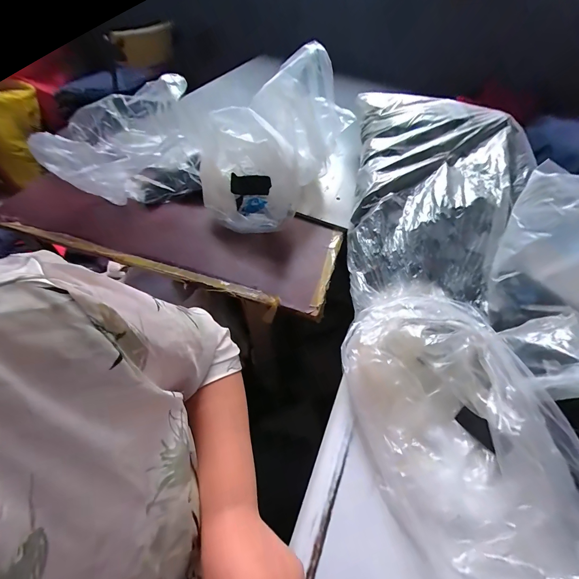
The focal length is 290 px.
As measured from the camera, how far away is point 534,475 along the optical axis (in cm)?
30.5

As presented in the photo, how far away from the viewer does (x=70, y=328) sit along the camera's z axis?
7.12 inches

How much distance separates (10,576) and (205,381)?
0.637ft

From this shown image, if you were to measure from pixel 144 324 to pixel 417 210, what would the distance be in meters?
0.502

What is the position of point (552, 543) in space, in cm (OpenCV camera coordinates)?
(25.2, 24.5, 27.5)

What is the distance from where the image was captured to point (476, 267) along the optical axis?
0.487 metres

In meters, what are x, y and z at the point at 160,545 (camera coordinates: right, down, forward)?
(-0.101, 0.200, 0.224)

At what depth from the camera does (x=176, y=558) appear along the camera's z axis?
0.232 m

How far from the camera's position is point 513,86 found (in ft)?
3.502

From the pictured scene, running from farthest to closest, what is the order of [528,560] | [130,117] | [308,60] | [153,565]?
[130,117] → [308,60] → [528,560] → [153,565]

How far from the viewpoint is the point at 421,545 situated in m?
0.290

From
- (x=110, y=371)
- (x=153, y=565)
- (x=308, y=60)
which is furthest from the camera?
(x=308, y=60)

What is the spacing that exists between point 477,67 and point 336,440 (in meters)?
1.370

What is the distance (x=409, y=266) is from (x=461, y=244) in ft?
0.370

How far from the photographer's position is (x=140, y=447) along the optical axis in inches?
8.72

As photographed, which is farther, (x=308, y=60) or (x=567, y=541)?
(x=308, y=60)

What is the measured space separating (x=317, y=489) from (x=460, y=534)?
0.149m

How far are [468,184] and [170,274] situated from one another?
58.4cm

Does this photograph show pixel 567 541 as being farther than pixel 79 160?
No

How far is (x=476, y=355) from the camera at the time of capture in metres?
0.399

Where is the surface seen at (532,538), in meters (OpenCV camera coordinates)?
(0.238, 0.244, 0.281)

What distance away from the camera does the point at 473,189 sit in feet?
1.755

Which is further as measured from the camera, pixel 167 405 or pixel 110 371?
pixel 167 405
